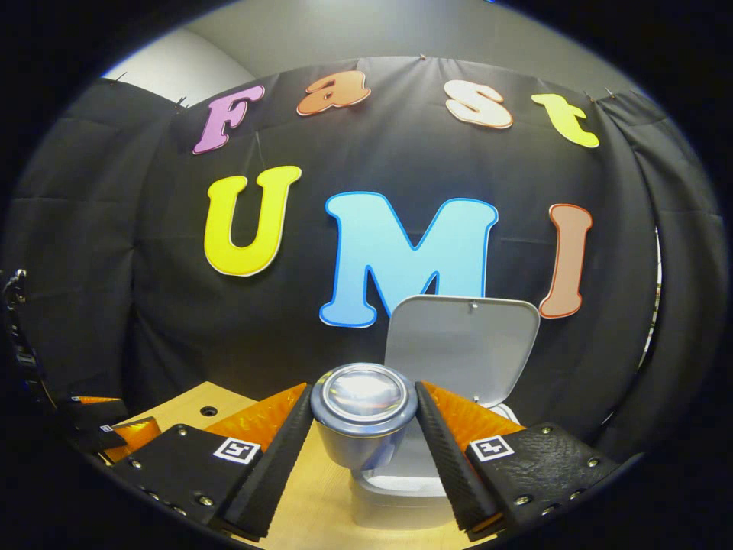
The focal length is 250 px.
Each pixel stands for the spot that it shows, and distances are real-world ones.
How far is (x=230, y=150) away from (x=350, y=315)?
59.7 centimetres

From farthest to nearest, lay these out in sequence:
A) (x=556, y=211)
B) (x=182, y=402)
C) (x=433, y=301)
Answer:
(x=182, y=402) → (x=556, y=211) → (x=433, y=301)

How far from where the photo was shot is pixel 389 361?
11.17 inches

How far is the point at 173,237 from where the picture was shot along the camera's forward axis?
0.523 metres

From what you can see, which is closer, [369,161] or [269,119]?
[369,161]

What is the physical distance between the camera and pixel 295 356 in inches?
20.35

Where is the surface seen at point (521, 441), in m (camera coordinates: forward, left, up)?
(0.054, -0.057, -0.068)

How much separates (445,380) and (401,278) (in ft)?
0.731

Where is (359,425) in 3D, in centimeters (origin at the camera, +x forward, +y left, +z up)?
(10.2, 0.3, -8.7)

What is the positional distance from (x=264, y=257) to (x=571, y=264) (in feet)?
2.240

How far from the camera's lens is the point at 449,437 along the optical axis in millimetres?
75

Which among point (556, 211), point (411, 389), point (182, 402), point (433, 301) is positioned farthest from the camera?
point (182, 402)

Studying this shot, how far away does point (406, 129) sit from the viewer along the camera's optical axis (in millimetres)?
450

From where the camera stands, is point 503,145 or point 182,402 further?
point 182,402

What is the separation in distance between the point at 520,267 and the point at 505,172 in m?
0.232

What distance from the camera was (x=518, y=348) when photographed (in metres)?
0.241

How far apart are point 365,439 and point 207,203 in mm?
680

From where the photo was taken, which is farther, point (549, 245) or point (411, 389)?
point (549, 245)

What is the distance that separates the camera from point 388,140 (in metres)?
0.456

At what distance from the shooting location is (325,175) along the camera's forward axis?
475 mm

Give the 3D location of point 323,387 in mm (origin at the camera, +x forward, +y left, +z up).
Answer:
(120, 24, -71)

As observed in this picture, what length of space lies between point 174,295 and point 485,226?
2.660 ft

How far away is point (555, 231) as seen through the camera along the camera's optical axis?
399 mm
